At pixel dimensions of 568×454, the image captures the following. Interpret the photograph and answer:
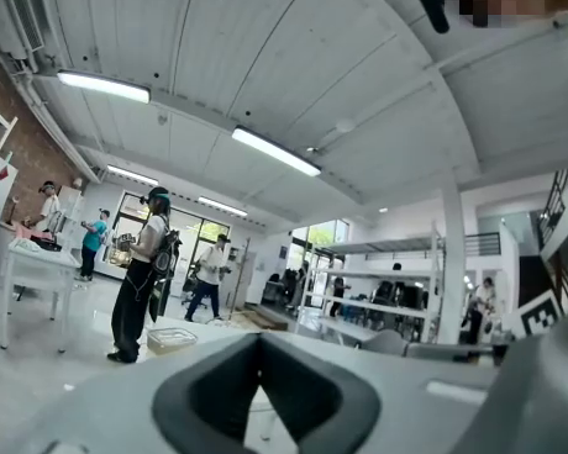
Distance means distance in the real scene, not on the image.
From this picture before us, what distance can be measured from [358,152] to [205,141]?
7.308 feet

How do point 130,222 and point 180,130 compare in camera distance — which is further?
point 130,222

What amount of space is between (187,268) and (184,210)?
1.568m

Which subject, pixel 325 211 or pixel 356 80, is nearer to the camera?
pixel 356 80

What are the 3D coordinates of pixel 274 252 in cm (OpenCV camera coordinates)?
(-25.7, 73.2, 536.3)

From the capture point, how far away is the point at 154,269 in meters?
1.256

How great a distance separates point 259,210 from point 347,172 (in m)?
2.467

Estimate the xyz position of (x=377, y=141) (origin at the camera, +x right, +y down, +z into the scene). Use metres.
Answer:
(1.177, -1.069, 2.190)

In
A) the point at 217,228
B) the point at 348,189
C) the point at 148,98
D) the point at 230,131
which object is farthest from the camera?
the point at 217,228

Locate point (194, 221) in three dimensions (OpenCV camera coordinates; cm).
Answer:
(-238.2, -17.8, 463.0)

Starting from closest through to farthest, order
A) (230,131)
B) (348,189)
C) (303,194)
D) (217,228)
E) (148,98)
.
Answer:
1. (148,98)
2. (230,131)
3. (348,189)
4. (303,194)
5. (217,228)

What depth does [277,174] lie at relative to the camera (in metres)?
3.312

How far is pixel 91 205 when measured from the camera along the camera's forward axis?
323.9 centimetres

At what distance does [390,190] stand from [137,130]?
431.3cm

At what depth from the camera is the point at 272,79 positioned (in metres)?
1.623

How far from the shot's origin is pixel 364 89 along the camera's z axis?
5.177 ft

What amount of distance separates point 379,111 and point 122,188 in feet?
17.958

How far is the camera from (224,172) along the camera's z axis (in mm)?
3427

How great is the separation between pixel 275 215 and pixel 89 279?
4.509 meters

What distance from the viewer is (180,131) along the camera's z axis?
2400mm

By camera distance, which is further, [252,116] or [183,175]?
[183,175]

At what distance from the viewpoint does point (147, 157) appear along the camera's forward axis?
3071 mm

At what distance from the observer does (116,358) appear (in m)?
0.985
